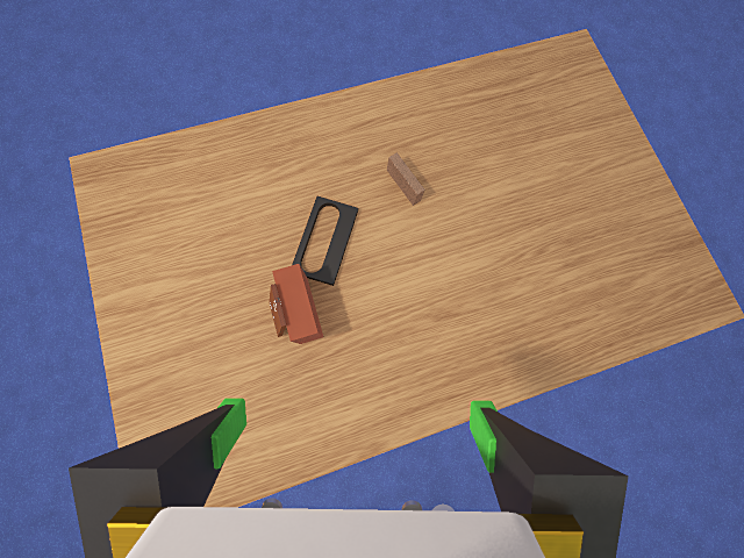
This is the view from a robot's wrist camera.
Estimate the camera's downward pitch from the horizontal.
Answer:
roughly 77°
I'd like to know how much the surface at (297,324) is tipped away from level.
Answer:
roughly 0°
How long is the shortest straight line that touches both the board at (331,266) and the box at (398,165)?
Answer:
roughly 7.4 cm
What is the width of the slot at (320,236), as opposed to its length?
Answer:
roughly 3.2 cm
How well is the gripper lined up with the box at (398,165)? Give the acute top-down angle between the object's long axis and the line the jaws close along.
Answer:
roughly 55°
